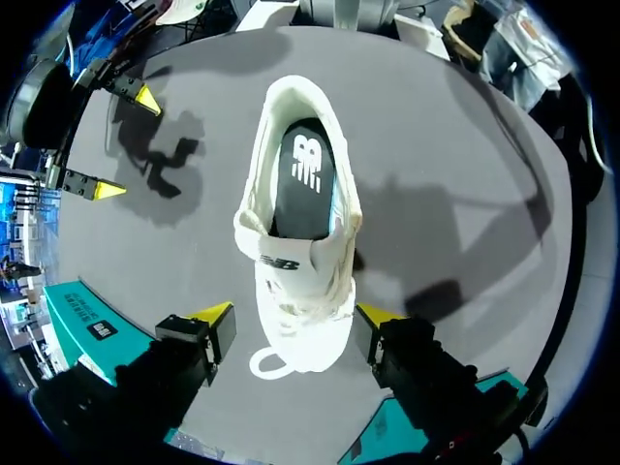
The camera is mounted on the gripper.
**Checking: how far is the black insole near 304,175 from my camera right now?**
19.7 centimetres

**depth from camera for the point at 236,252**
24.6 centimetres

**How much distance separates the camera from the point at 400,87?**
22.3 centimetres

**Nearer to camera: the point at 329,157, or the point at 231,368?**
the point at 329,157

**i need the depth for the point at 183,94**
25.1 centimetres

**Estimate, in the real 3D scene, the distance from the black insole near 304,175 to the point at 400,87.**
21.5 centimetres

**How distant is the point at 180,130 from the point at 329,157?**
24.4 centimetres

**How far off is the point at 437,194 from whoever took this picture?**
22.3 centimetres

